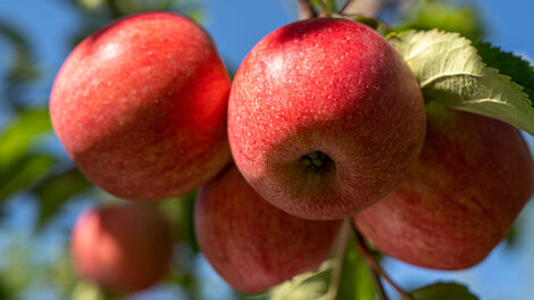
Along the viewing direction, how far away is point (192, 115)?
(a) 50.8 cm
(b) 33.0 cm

b

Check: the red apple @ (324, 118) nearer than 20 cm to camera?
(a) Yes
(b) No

b

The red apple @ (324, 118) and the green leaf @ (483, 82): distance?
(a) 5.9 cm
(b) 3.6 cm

a

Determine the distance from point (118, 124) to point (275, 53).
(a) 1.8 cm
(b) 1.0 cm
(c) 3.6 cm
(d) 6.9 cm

d

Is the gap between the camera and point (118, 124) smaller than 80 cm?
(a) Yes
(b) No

a

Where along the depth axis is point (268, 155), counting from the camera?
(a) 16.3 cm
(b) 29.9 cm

b

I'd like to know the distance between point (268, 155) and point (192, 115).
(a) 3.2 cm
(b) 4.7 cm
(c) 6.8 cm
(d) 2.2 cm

b

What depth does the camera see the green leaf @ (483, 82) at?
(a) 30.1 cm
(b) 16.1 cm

a

